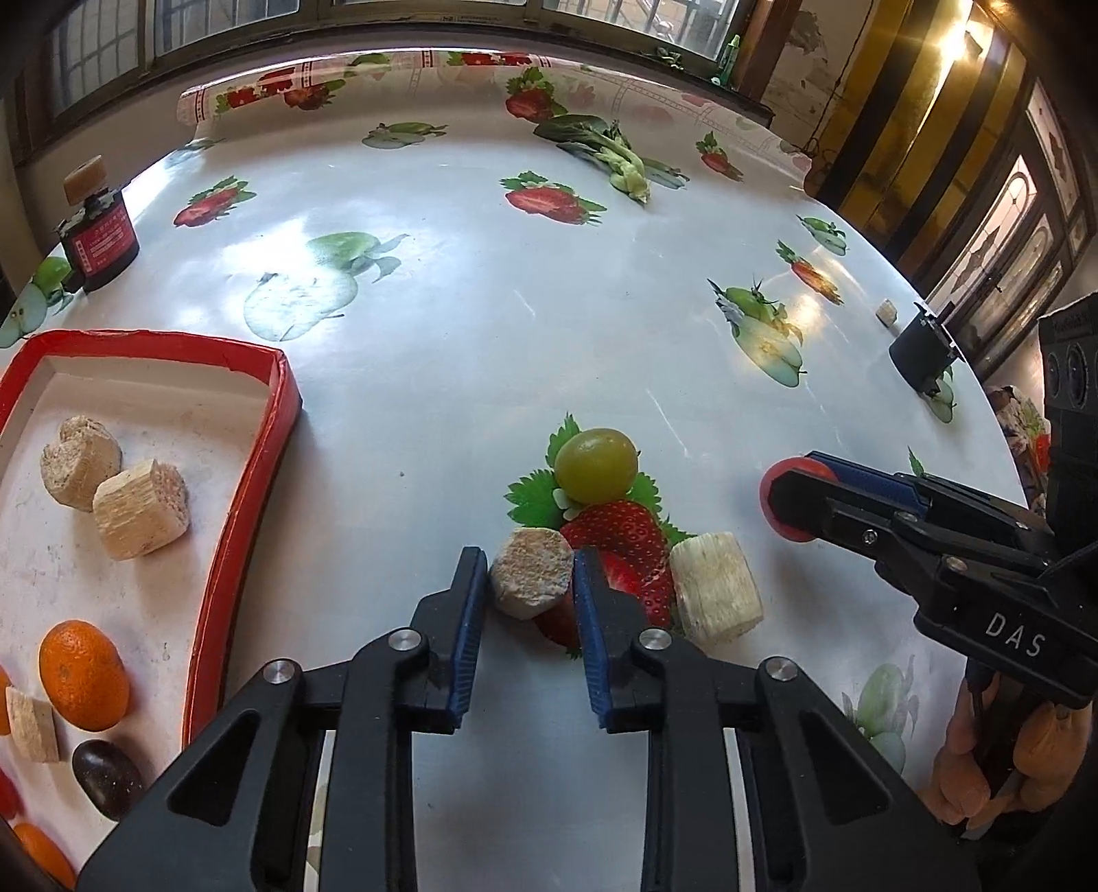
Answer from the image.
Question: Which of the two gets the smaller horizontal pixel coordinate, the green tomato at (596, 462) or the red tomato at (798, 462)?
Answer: The green tomato

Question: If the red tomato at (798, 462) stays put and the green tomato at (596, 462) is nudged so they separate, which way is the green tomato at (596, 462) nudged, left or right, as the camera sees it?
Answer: Left

